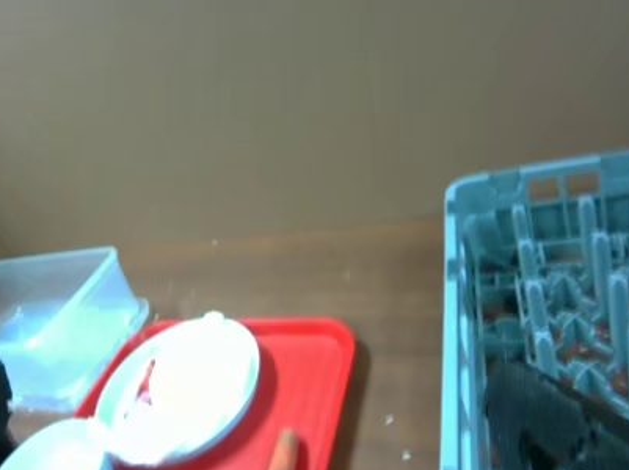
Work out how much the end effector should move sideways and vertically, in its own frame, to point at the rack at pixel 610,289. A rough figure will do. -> The gripper should go 25 centimetres right and 14 centimetres down.
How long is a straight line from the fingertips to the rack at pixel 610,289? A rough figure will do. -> Around 36 centimetres, I'd say.
